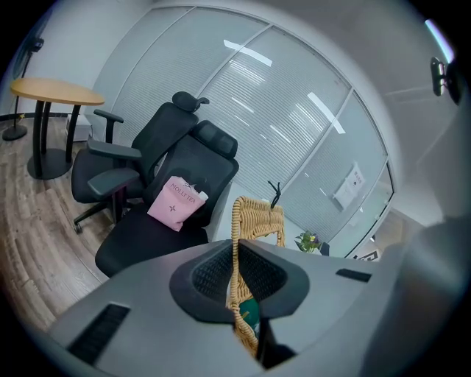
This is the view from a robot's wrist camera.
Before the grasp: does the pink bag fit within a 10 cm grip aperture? No
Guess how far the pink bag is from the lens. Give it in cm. Close to 54.2 cm.
